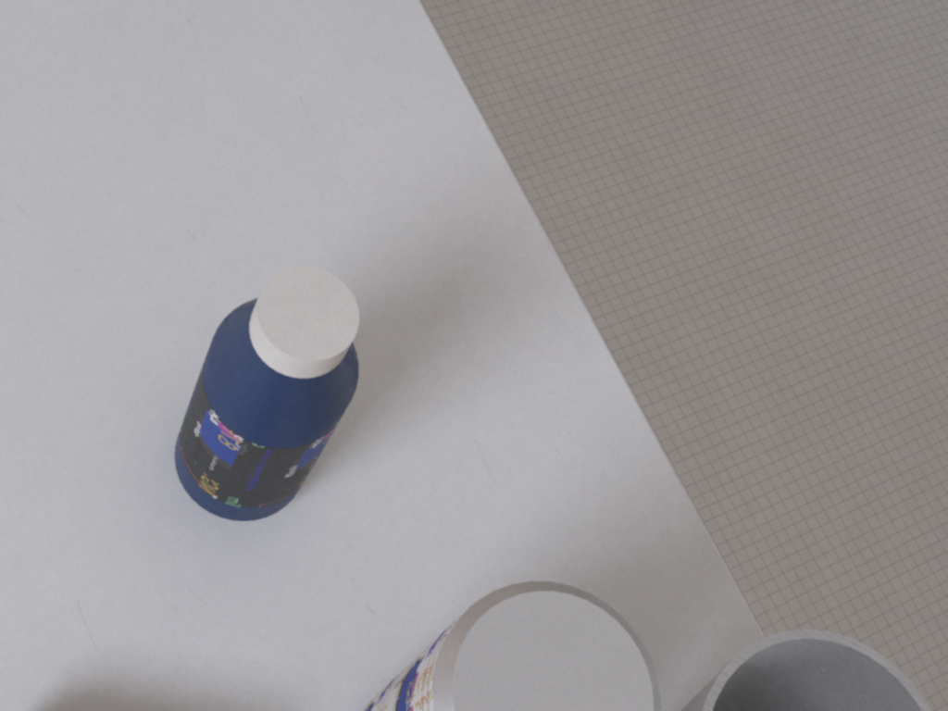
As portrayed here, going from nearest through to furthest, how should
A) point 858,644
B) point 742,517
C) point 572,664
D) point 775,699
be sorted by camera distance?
point 572,664, point 858,644, point 775,699, point 742,517

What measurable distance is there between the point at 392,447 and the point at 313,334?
0.134 metres

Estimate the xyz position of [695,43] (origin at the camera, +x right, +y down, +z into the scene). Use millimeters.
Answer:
(234, -330, 1760)

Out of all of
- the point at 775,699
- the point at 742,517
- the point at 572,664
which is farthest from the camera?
the point at 742,517

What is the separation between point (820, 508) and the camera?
1575mm

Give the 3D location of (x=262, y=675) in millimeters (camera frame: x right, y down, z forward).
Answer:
(-71, 107, 558)

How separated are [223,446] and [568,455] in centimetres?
15.2

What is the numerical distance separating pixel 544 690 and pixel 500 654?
0.051 feet

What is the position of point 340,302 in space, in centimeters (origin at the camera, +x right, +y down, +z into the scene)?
(-3.9, -1.5, 48.4)

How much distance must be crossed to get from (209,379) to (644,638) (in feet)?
0.644

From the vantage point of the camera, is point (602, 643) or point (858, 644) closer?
point (602, 643)

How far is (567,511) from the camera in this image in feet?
2.014

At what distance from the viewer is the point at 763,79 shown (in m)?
1.767

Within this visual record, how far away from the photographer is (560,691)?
45.5 centimetres

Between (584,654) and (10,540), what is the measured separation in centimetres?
20.6

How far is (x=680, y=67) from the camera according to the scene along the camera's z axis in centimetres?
174.2

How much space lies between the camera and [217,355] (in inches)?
19.78

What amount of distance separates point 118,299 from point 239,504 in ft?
0.304

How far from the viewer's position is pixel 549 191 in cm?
163.2

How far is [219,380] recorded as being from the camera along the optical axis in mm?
501

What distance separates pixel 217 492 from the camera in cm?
55.7

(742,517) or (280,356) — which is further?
(742,517)

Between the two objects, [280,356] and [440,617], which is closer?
[280,356]
